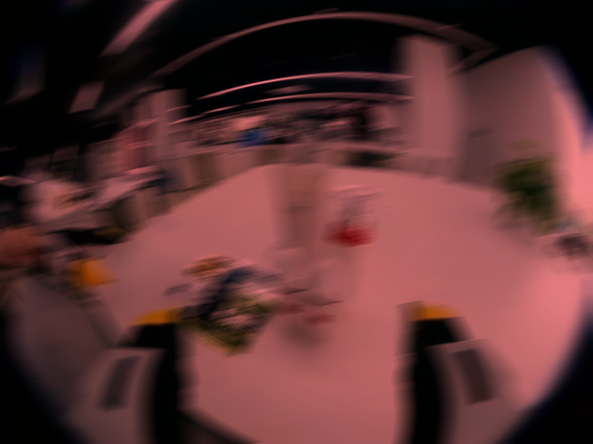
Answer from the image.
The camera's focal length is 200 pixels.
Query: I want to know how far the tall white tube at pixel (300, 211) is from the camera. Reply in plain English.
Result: The tall white tube at pixel (300, 211) sits 0.208 meters from the camera.
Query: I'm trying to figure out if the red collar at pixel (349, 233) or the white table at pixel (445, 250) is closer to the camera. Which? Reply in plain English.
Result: Between the red collar at pixel (349, 233) and the white table at pixel (445, 250), the lens is nearest to the red collar.
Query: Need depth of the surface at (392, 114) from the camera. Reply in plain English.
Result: The camera is separated from the surface at (392, 114) by 4.715 meters.
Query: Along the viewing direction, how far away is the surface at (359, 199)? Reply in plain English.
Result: The surface at (359, 199) is at a depth of 0.176 meters.
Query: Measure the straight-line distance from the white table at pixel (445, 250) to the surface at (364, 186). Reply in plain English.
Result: The white table at pixel (445, 250) and the surface at (364, 186) are 0.471 meters apart.
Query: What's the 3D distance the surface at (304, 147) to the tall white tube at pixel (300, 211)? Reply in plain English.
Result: The real-world distance between the surface at (304, 147) and the tall white tube at pixel (300, 211) is approximately 2.239 meters.
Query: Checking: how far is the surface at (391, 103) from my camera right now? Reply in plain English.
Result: As far as I can tell, the surface at (391, 103) is 4.592 meters from the camera.
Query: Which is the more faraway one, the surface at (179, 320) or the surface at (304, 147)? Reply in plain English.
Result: From the camera's viewpoint, the farther of the surface at (179, 320) and the surface at (304, 147) is the surface at (304, 147).
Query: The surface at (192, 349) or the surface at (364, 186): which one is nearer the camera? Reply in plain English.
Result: Comparing the surface at (192, 349) and the surface at (364, 186), the smaller distance from the camera belongs to the surface at (192, 349).
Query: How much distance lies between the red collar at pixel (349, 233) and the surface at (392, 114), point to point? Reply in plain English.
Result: The vector from the red collar at pixel (349, 233) to the surface at (392, 114) has a length of 6.305 meters.
